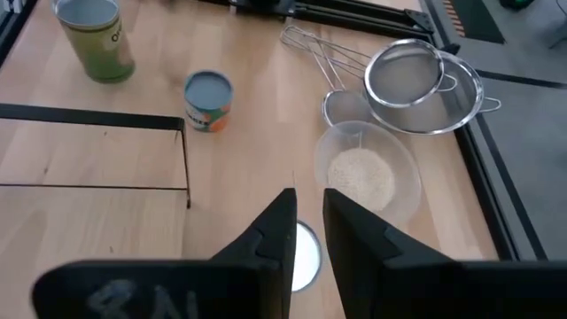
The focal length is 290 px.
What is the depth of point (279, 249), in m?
0.065
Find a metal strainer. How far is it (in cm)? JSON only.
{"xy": [416, 74], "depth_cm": 47.3}
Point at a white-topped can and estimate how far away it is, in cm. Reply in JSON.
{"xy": [306, 260], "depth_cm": 26.4}
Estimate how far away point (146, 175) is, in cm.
36.1
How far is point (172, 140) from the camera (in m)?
0.392
